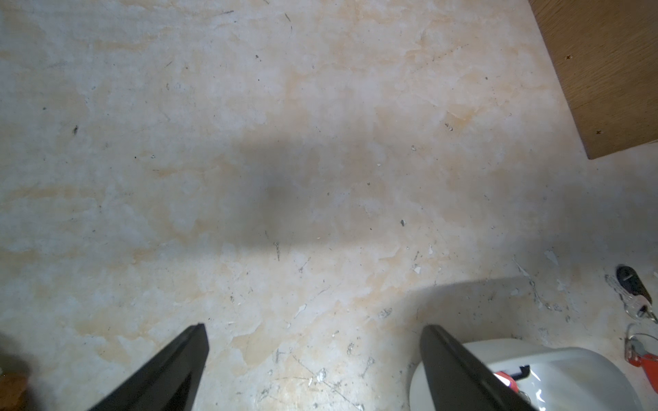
1. Roughly how far is the table at pixel <249, 141> from the point at <129, 193> in the actual scene? Answer in mm.
They're about 115 mm apart.
2. Let me know the depth of the table at pixel <249, 141>. Answer in mm.
Its depth is about 232 mm.
3. what is distance of the point at <203, 330> to the camera
Answer in mm.
Somewhere near 95 mm.
